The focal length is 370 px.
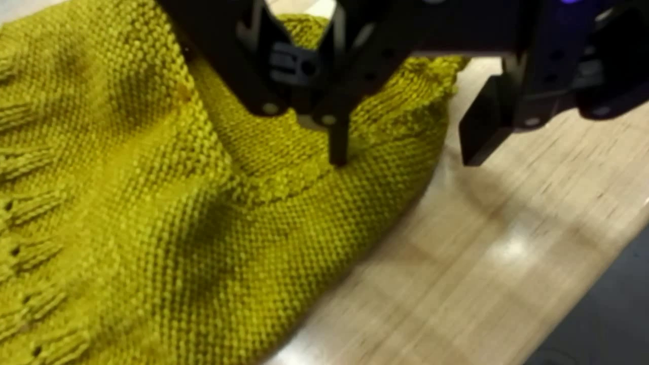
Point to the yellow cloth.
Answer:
[284, 263]

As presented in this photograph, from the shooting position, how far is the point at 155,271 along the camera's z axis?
0.458 ft

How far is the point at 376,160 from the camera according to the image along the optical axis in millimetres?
154

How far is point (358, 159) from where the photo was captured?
157 mm
